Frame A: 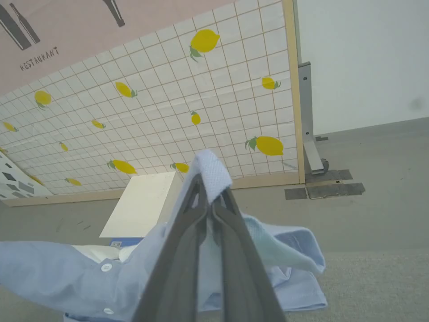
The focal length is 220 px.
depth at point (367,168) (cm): 77.6
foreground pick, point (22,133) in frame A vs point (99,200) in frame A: point (22,133) in frame A
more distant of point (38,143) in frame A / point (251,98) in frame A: point (38,143) in frame A
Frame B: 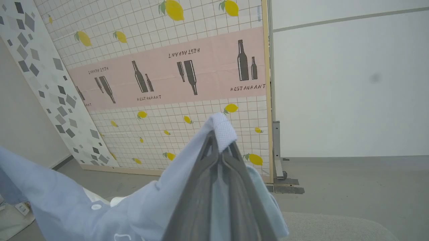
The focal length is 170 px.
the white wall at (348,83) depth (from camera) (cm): 84.0
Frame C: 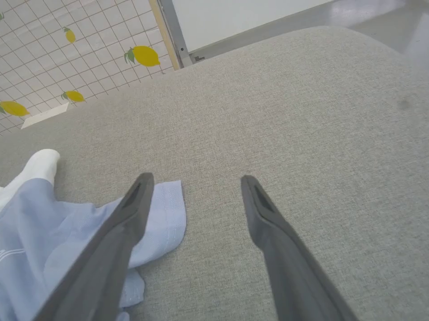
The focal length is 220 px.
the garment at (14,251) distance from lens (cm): 16.8
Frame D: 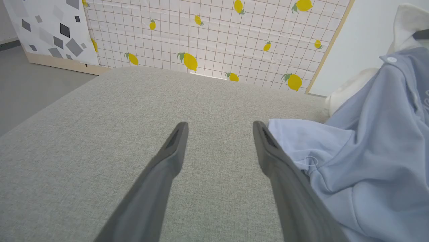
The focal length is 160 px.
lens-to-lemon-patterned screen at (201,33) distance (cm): 81.0
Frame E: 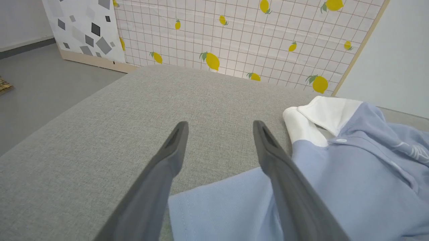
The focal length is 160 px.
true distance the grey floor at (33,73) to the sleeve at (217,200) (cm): 148.7
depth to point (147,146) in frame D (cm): 21.3
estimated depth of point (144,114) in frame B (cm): 105.9
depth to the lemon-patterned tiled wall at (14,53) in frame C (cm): 65.7
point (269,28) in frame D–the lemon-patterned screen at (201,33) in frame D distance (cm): 32.9
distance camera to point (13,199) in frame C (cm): 19.8
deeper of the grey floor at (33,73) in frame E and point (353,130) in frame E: grey floor at (33,73) in frame E
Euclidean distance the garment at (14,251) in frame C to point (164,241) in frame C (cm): 13.1
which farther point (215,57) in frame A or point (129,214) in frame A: point (129,214) in frame A
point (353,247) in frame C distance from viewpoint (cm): 17.1
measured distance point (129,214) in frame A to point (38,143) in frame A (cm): 50.9
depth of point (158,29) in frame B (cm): 79.8
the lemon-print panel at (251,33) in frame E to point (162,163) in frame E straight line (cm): 84.3
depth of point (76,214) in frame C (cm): 20.3
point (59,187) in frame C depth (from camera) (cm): 24.9
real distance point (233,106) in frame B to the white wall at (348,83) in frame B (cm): 60.2
